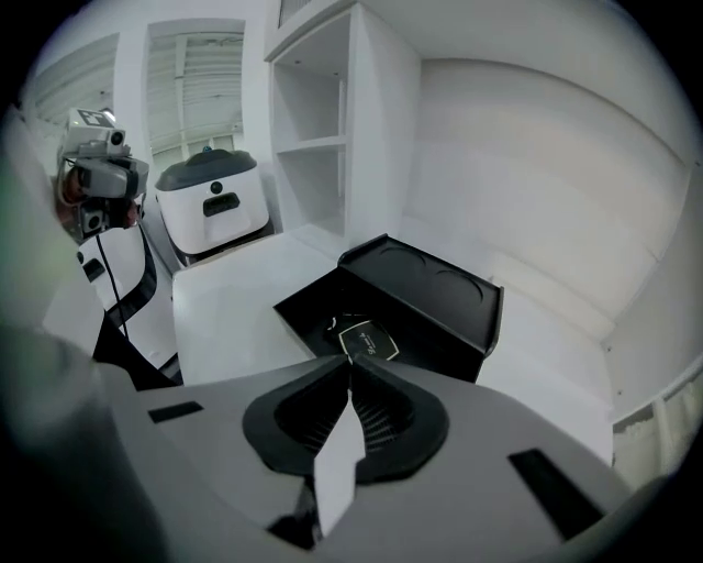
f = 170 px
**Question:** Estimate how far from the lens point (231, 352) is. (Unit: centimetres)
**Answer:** roughly 20.6 cm

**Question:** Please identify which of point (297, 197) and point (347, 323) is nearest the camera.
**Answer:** point (347, 323)

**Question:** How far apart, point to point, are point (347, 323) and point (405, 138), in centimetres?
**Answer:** roughly 41.0 cm

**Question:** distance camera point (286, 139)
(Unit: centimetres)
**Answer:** roughly 35.6 cm

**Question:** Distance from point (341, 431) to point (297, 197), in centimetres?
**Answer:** roughly 55.7 cm

